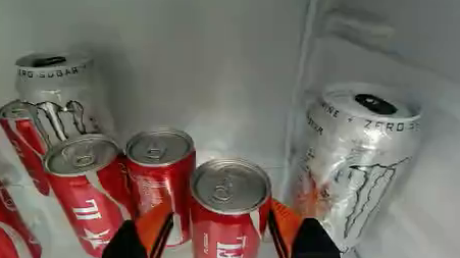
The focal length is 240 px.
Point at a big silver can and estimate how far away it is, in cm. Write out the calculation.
Location: (363, 130)
Edge pixels: (308, 129), (393, 185)
Size in the image = √((393 - 308)² + (185 - 129)²) = 102 px
True size ≈ 6.1 cm
Depth = focal length × true size / size in the image = 240 × 6.1 / 102 = 14.4 cm
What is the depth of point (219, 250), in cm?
16.3
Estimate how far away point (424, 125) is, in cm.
15.7
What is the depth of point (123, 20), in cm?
24.6
